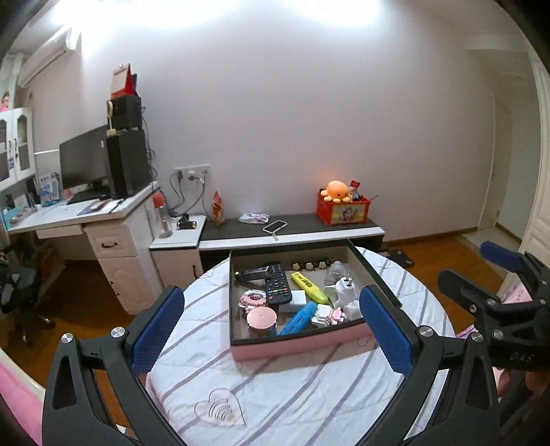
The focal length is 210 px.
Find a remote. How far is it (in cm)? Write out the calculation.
Location: (277, 290)
Edges: (265, 285), (287, 282)
Span in pixels = sqrt((287 - 265)^2 + (285 - 282)^2) = 22 px
Real span ≈ 4.1 cm
Depth = focal length * real span / span in pixels = 210 * 4.1 / 22 = 39.1 cm
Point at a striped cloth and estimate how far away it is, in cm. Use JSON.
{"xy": [327, 395], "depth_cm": 20.8}
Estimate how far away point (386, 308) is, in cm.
8.2
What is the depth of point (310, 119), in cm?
122.7
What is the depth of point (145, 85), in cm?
96.1
